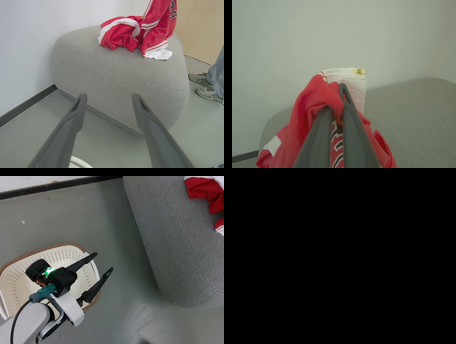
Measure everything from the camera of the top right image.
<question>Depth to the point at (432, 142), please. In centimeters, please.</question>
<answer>Estimated at 32.7 cm.</answer>
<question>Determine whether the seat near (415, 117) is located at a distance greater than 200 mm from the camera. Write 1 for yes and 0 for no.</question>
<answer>1</answer>
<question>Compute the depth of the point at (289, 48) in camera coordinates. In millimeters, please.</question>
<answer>Roughly 350 mm.</answer>
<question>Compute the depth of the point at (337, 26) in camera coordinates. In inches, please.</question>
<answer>Somewhere near 14.3 in.</answer>
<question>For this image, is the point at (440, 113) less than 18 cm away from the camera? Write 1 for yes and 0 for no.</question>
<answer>0</answer>
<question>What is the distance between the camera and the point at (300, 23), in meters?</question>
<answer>Roughly 0.321 m.</answer>
